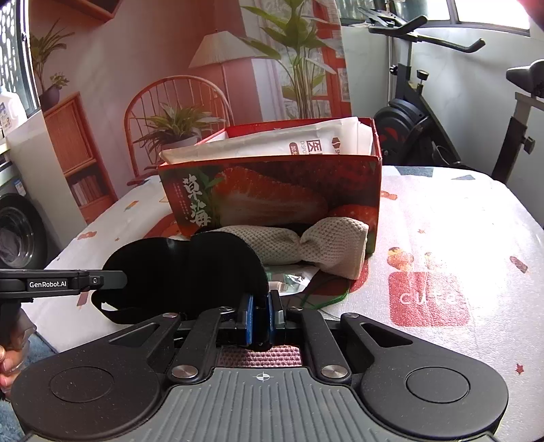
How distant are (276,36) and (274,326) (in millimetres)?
999

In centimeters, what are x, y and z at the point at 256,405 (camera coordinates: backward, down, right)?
(-4.6, 3.6, -0.1)

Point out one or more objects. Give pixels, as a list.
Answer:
- clear packet (289, 278)

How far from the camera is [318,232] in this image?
0.828 feet

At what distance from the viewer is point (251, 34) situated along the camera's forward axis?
701mm

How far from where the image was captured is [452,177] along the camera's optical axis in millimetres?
437

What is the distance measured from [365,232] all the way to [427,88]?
131.3 cm

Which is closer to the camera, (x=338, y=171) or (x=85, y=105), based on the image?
(x=338, y=171)

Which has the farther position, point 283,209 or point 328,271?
point 283,209

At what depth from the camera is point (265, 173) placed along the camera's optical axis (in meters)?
0.29

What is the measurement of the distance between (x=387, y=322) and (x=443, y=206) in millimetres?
274

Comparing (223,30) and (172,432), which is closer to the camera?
(172,432)

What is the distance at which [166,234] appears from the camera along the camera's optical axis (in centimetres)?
44.3

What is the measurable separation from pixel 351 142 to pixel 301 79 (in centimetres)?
77.6

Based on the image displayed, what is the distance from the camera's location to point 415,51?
2.852 feet

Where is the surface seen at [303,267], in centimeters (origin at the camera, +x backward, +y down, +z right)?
(-26.9, 3.2, 4.7)

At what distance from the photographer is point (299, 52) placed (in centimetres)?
76.7

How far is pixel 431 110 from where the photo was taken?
30.14 inches
